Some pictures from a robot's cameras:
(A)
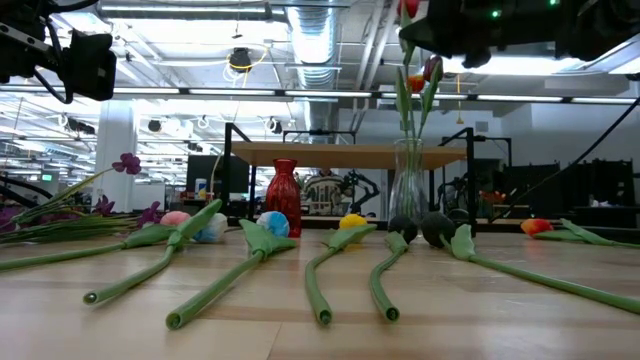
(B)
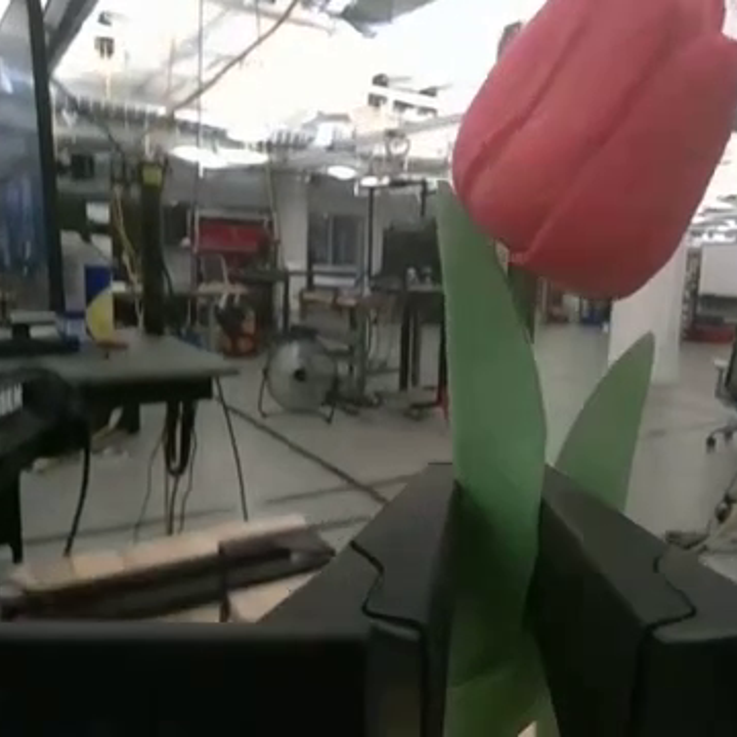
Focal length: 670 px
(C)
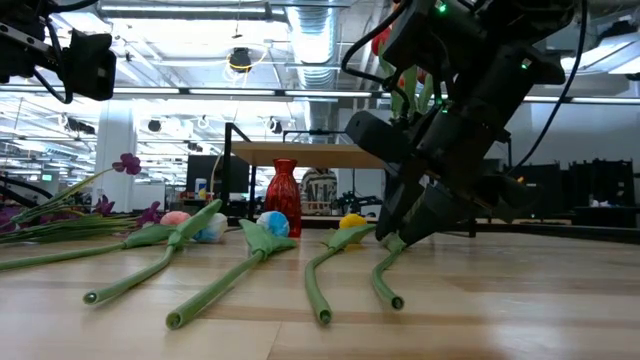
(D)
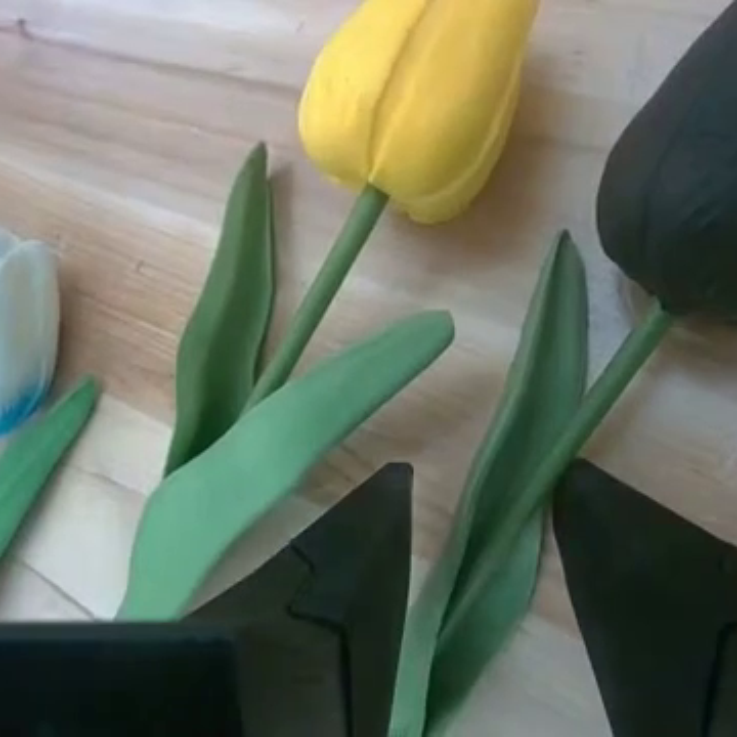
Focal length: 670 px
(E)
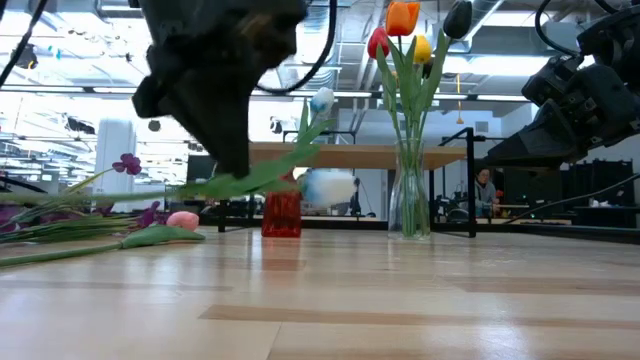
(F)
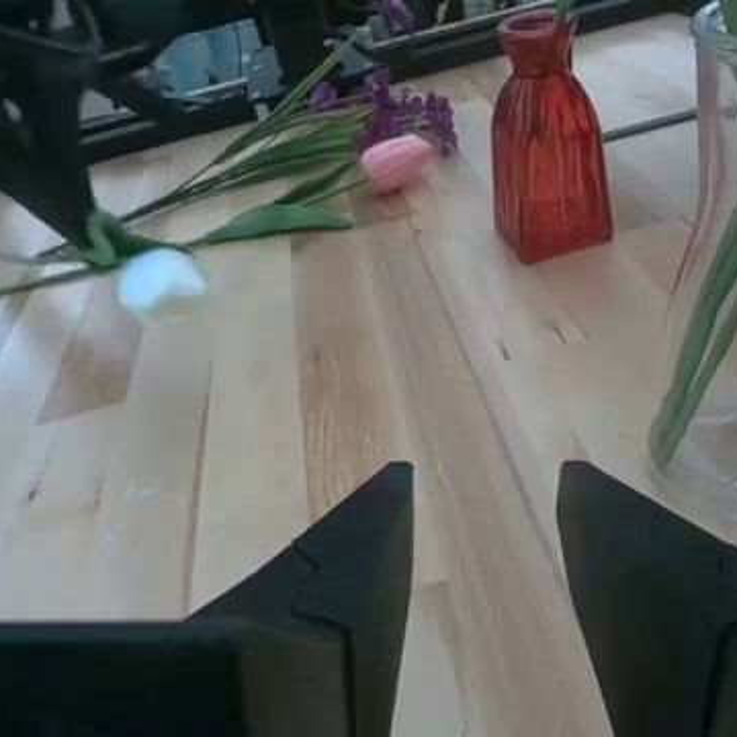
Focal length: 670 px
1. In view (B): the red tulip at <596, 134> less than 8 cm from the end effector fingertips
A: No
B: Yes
B
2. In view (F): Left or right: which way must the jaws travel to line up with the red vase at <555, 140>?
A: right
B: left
A
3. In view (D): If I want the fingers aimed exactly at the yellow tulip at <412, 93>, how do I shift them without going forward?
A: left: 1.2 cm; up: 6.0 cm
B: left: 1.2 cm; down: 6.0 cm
A
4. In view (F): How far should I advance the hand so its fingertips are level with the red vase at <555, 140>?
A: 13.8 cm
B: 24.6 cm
B
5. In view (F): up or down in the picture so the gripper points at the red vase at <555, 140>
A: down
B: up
B
